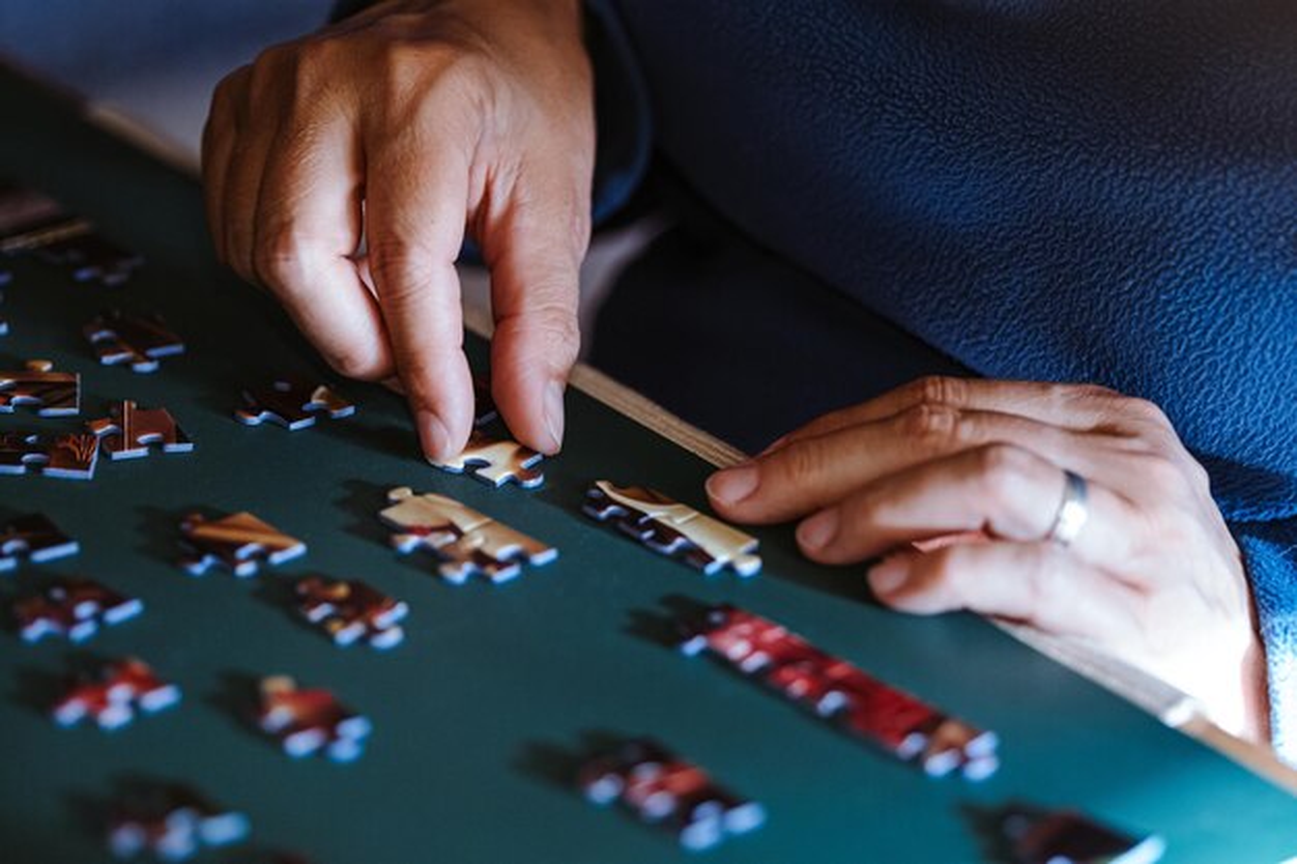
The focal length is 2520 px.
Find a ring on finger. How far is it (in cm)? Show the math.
Position in the image: (1070, 510)
Edge pixels: (1061, 545), (1080, 475)
Span in pixels = √((1080 - 1061)² + (545 - 475)²) = 73 px
Actual span ≈ 1.9 cm
Distance = focal length × actual span / span in pixels = 2520 × 1.9 / 73 = 65.6 cm
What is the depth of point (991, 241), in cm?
82.5
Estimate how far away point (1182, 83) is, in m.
0.76
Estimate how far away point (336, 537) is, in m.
0.68
